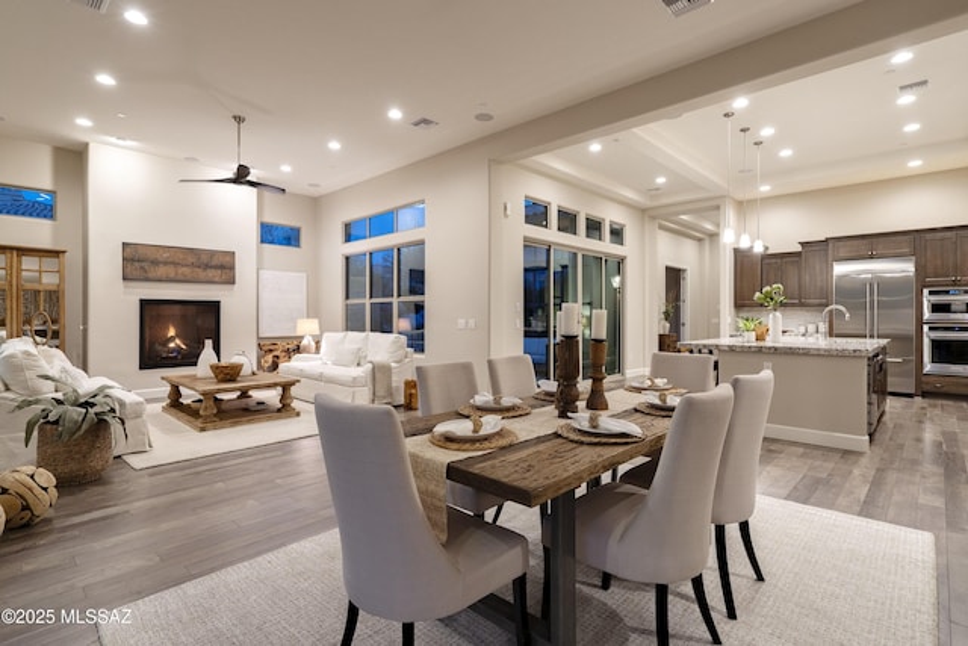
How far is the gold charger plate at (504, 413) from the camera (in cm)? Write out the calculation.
Opposite edges: (456, 411), (531, 411)
True size ≈ 34.4 cm
Apparent size = 531 - 456 = 75 px
Focal length ≈ 480 px
Depth = focal length × true size / apparent size = 480 × 34.4 / 75 = 220.2 cm
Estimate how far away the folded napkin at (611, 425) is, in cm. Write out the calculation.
Opposite edges: (570, 419), (643, 433)
True size ≈ 28.0 cm
Apparent size = √((643 - 570)² + (433 - 419)²) = 74 px
Depth = focal length × true size / apparent size = 480 × 28.0 / 74 = 181.6 cm
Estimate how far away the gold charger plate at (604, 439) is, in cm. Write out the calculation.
Opposite edges: (556, 429), (638, 442)
True size ≈ 30.4 cm
Apparent size = √((638 - 556)² + (442 - 429)²) = 83 px
Depth = focal length × true size / apparent size = 480 × 30.4 / 83 = 175.8 cm
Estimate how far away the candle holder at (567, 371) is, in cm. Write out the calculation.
Opposite edges: (568, 335), (566, 417)
True size ≈ 37.0 cm
Apparent size = √((568 - 566)² + (417 - 335)²) = 82 px
Depth = focal length × true size / apparent size = 480 × 37.0 / 82 = 216.6 cm
